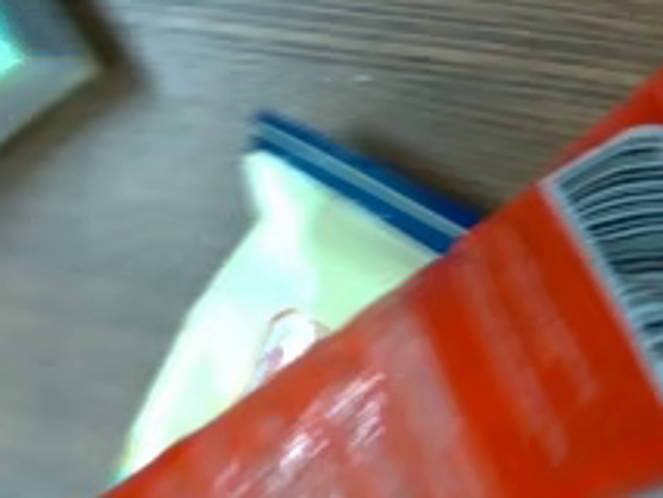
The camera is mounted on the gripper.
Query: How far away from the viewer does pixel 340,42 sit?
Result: 196 mm
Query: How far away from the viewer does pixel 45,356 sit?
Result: 219 mm
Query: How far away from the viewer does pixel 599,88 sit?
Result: 183 mm
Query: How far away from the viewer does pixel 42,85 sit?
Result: 199 mm
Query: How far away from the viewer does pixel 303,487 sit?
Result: 150 mm
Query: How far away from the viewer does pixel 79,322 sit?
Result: 217 mm
